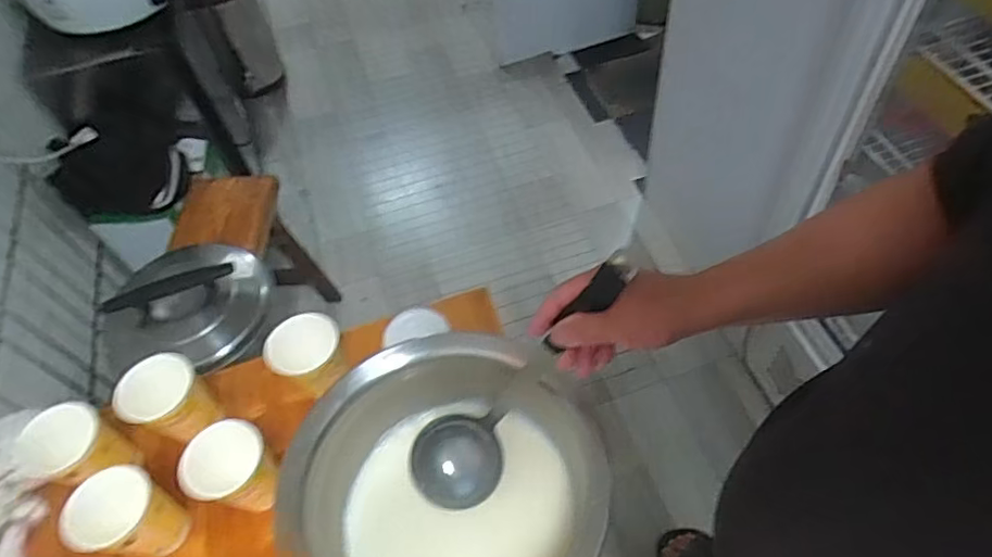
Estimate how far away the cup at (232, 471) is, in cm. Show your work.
Opposite edges: (176, 468), (277, 468)
Physical span: about 10.7 cm
Span in the image = 277 - 176 = 101 px
Focal length: about 610 px
Depth = focal length * physical span / span in the image = 610 * 10.7 / 101 = 64.6 cm
